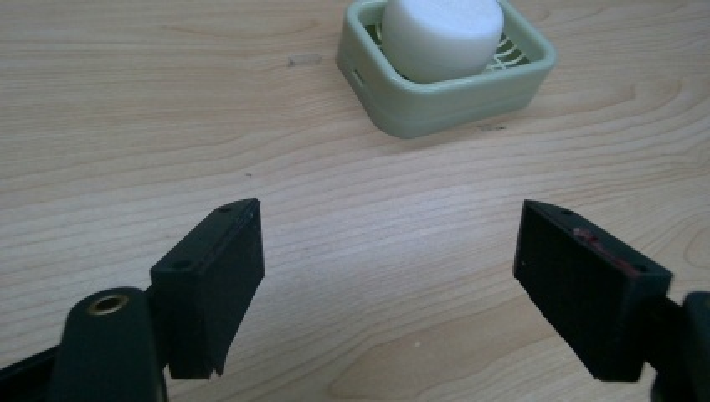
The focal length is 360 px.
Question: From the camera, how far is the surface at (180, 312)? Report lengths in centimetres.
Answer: Maybe 6.5cm.

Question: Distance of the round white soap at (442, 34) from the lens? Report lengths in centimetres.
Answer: Looks like 18.3cm.

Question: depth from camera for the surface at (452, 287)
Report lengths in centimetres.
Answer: Looks like 16.7cm.

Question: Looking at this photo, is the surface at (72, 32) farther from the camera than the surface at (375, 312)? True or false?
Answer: true

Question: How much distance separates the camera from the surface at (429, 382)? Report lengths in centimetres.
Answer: About 14.5cm.

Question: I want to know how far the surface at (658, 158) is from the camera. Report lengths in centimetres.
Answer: About 23.8cm.

